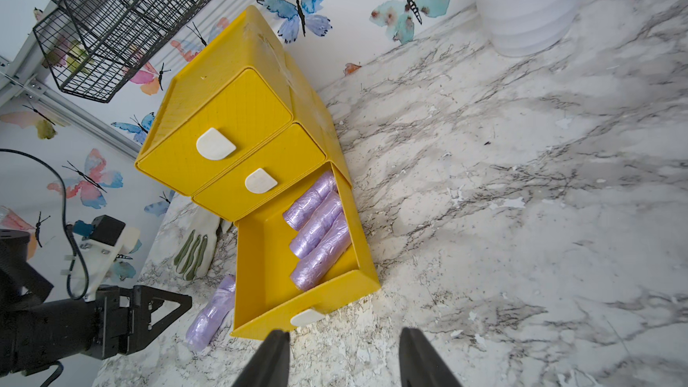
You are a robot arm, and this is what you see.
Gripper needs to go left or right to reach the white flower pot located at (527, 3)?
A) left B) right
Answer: B) right
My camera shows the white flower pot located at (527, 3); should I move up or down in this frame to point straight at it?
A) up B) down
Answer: A) up
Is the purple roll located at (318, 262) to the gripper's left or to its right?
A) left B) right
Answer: A) left
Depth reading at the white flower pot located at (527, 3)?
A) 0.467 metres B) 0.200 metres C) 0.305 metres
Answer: C) 0.305 metres
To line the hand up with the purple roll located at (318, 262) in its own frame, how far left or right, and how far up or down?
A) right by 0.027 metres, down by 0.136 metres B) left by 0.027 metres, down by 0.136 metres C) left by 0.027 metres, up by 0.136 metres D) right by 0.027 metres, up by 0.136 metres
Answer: B) left by 0.027 metres, down by 0.136 metres
